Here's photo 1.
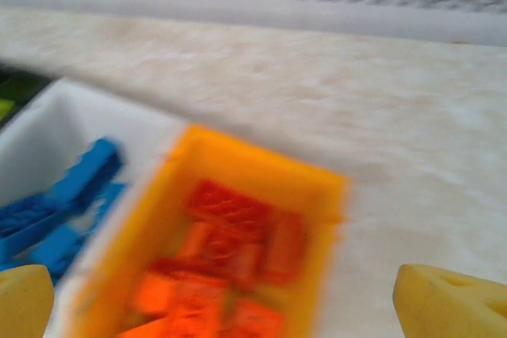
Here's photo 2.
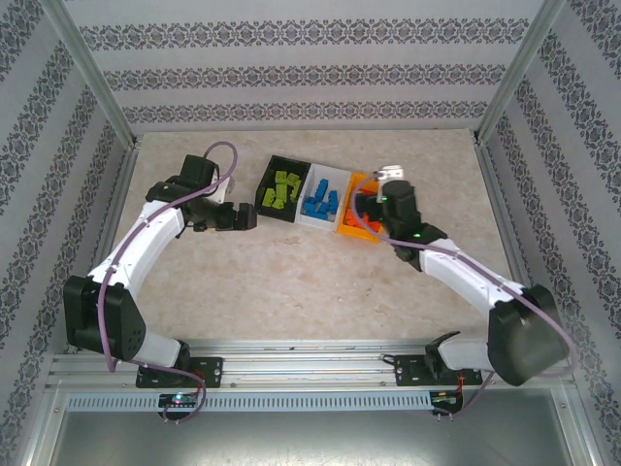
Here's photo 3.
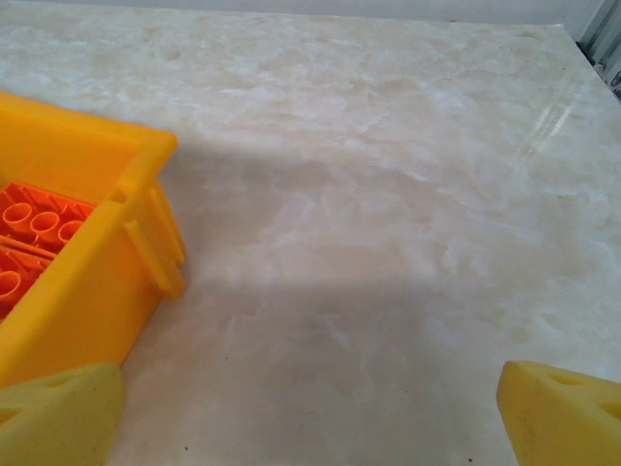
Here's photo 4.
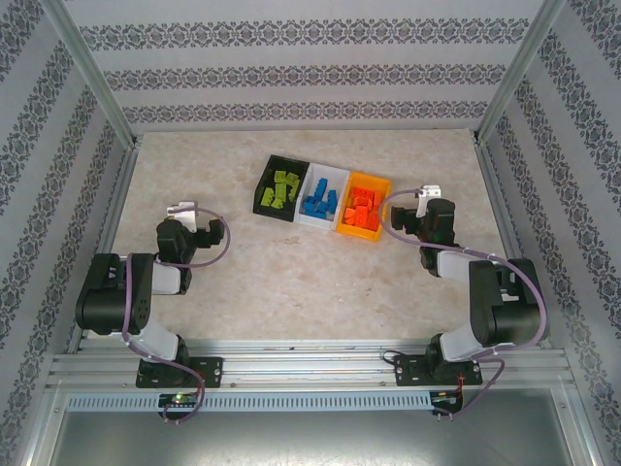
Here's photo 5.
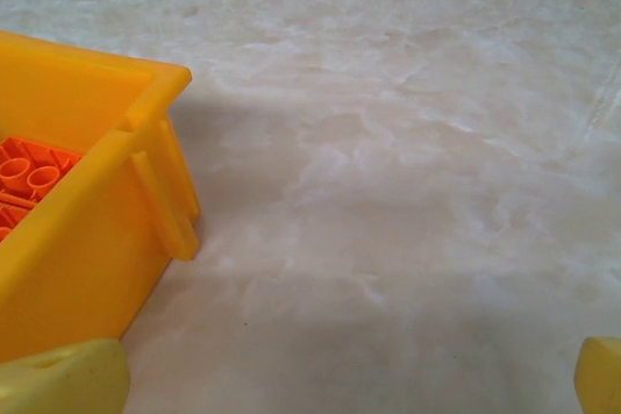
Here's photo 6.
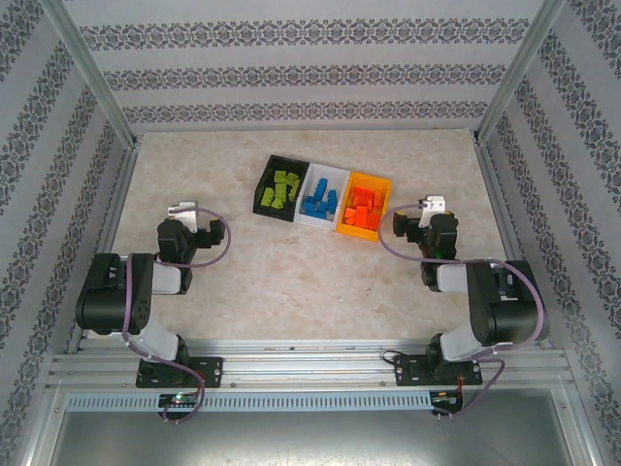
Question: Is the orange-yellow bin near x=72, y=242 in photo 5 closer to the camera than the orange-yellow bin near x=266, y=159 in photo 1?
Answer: yes

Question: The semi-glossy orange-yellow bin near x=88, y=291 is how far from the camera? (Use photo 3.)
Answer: 12.3 centimetres

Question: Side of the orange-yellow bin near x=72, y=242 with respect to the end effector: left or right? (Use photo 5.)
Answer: left

